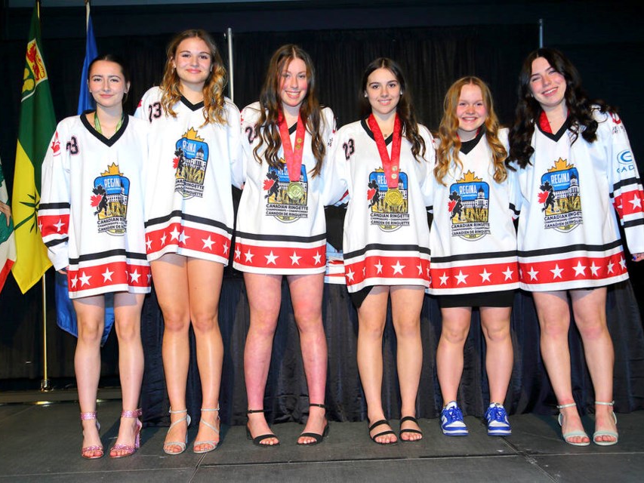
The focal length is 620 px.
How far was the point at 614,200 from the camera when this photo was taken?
2.79 metres

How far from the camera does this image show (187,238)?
105 inches

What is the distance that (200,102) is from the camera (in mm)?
2813

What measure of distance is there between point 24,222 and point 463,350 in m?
2.98

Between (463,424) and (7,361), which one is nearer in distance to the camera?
(463,424)

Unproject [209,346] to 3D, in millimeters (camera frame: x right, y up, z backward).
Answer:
(-505, -470, -2810)

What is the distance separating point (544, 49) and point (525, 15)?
3.13 meters

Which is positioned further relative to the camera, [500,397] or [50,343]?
[50,343]

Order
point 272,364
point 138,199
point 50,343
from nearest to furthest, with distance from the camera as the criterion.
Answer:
point 138,199 < point 272,364 < point 50,343

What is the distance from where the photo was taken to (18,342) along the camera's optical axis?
464cm

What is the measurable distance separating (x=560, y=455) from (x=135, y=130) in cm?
228

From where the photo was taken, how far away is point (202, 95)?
2.82 m

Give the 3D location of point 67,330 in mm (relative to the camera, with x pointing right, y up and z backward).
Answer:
(-1691, -590, -4173)

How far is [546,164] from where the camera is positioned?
2.78 metres

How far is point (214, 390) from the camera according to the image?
9.19 ft

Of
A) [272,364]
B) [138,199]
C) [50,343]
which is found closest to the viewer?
[138,199]

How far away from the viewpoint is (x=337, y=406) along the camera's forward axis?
3.24 meters

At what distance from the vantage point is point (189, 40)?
2.78 metres

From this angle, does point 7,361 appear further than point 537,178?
Yes

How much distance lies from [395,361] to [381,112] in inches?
50.3

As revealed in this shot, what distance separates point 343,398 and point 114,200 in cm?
152

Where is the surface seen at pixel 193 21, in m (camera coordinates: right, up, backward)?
(-1.15, 1.97, -5.59)

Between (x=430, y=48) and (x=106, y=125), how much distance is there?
332cm
